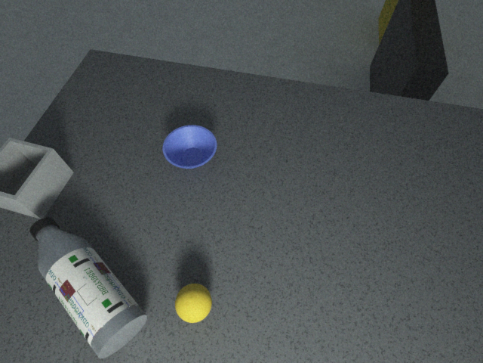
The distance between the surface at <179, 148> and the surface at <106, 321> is 26.2 cm.
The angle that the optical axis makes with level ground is 59°.
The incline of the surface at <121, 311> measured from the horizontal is 33°.
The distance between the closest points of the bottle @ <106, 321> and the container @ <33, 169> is 3.2 cm.
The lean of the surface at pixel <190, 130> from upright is 37°.
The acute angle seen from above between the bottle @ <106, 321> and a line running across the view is 44°.
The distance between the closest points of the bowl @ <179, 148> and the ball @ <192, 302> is 16.0 cm.
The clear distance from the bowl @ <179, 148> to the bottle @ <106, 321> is 14.9 cm.
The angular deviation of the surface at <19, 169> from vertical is 0°.
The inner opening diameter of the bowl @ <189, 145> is 7.5 cm.
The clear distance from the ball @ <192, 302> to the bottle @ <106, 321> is 3.2 cm.
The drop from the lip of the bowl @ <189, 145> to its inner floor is 2.7 cm.
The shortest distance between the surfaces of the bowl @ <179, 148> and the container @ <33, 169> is 14.3 cm.
